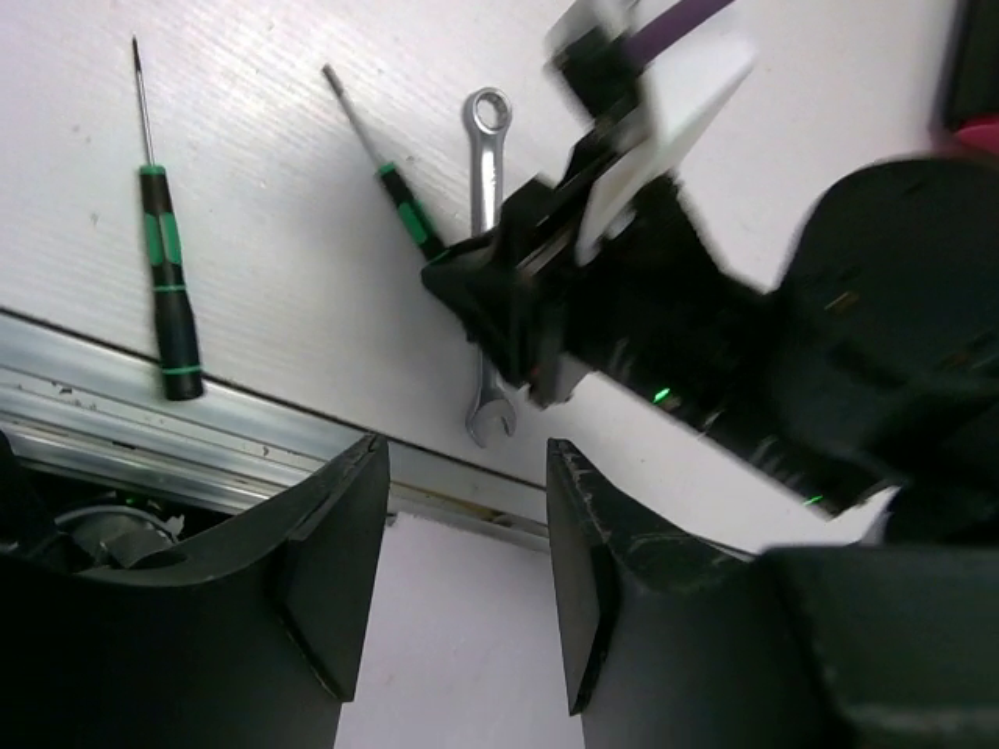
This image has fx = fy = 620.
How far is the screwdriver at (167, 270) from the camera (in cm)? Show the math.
True size ≈ 15.0 cm
Edges: (135, 37), (185, 399)
Size in the image = √((185 - 135)² + (399 - 37)²) = 365 px
Distance from the camera = focal length · true size / size in the image = 620 · 15.0 / 365 = 25.5 cm
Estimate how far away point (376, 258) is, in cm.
30.5
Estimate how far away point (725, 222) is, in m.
0.402
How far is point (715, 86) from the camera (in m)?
0.166
